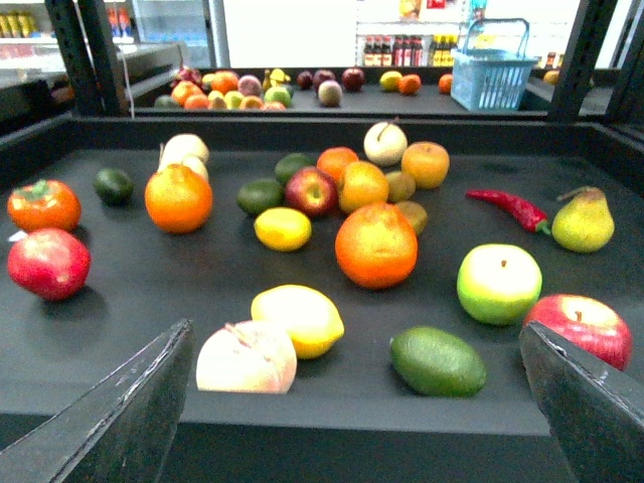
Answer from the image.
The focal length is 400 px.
Please find the distance between the large pitted orange seen at <375, 246> and the gripper's fingertips. Answer in m. Number only. 0.361
How far to the side of the end effector does the peach seen at <248, 359> lie (m)? left: 0.065
I'd like to know the vertical offset, gripper frame, from my fingers' line to the peach seen at <248, 359>. Answer in m. down: 0.159
